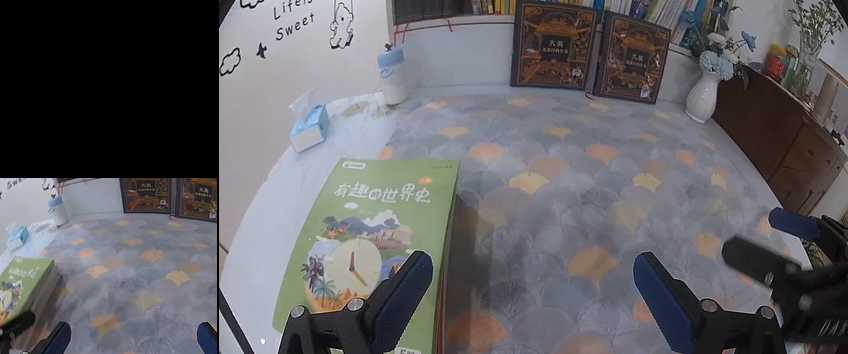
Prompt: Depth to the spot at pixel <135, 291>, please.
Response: Approx. 310 mm.

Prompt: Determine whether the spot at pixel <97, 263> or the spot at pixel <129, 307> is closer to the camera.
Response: The spot at pixel <129, 307>.

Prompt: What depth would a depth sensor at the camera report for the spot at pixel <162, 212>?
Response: Approx. 569 mm.

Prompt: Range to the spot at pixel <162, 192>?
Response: Approx. 511 mm.

